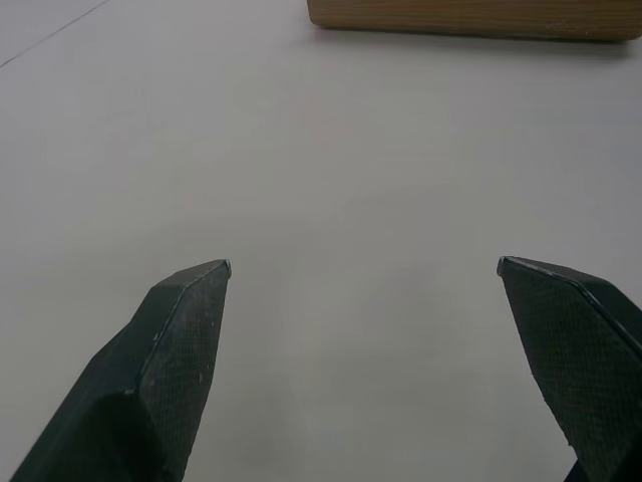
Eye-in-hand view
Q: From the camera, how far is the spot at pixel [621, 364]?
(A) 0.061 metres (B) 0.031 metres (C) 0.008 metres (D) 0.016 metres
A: A
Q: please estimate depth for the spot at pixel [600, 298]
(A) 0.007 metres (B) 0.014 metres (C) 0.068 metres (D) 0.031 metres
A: C
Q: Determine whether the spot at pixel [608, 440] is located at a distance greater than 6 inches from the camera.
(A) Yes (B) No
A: B
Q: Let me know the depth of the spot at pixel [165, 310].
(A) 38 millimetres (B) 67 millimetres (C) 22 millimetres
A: B
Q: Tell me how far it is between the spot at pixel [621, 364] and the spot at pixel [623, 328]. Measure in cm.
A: 0.5 centimetres
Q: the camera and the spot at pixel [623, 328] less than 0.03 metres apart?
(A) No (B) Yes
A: A
